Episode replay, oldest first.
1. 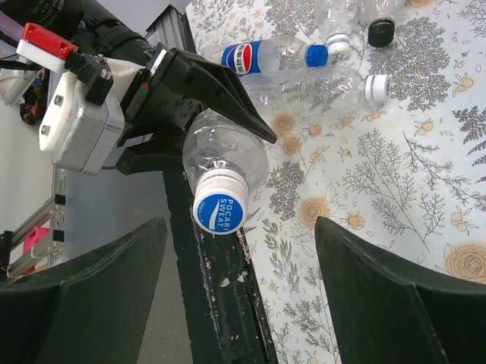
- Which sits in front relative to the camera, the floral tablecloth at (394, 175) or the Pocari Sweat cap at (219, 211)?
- The Pocari Sweat cap.
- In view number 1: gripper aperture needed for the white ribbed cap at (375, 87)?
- 2.9 cm.
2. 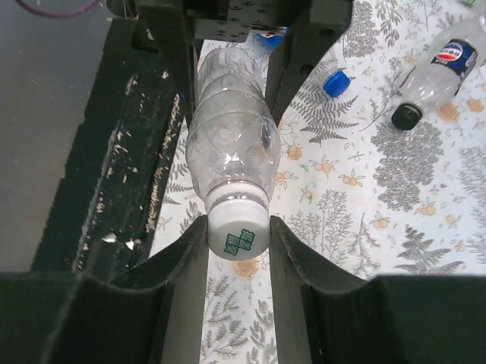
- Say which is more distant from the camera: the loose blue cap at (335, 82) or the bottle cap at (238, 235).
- The loose blue cap.
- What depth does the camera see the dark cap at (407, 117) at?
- 35.4 cm.
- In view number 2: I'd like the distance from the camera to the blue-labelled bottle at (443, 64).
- 34.5 cm.
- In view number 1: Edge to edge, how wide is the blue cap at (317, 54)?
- 3.1 cm.
